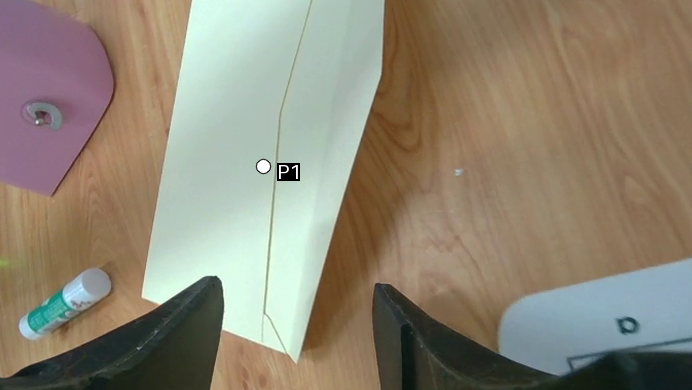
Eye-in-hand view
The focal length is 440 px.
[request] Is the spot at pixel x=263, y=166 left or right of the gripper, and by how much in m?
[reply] left 0.019
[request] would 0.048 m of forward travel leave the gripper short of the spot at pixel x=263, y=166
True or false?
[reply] True.
